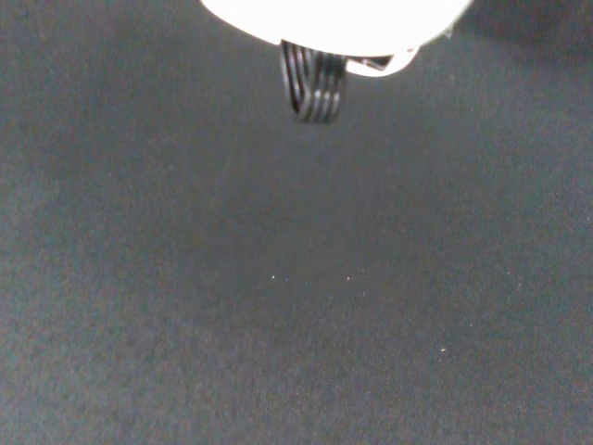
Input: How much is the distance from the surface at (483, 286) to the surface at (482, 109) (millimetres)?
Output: Roughly 70 millimetres.
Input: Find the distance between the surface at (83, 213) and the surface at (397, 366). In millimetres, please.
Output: approx 144 millimetres
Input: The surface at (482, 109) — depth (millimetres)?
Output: I'd say 227 millimetres.
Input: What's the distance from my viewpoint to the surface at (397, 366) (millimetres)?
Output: Estimated at 217 millimetres.
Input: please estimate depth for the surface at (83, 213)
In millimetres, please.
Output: That's 241 millimetres.
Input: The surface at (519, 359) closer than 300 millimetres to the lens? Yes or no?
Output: Yes.
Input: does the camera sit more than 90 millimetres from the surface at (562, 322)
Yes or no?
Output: Yes.
